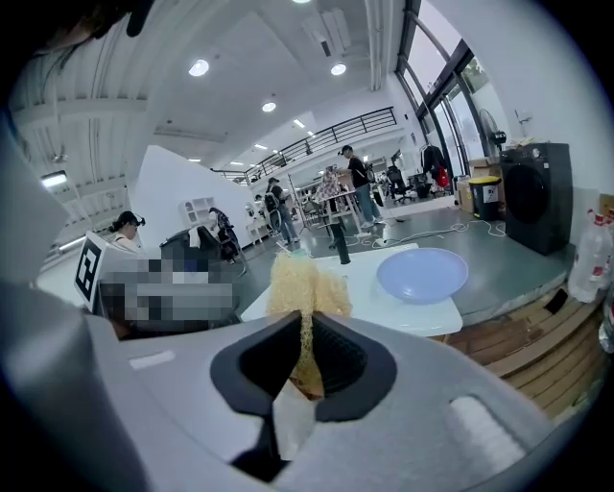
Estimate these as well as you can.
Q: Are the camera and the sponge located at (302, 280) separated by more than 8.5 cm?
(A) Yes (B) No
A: A
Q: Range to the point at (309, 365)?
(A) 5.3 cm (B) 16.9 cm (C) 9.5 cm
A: C
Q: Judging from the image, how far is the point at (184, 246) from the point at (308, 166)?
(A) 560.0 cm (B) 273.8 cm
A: A
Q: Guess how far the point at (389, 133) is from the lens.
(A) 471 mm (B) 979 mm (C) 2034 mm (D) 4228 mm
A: D
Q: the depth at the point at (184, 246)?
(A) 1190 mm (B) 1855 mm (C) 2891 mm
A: B
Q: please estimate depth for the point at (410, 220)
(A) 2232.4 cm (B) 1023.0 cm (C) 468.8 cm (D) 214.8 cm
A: D
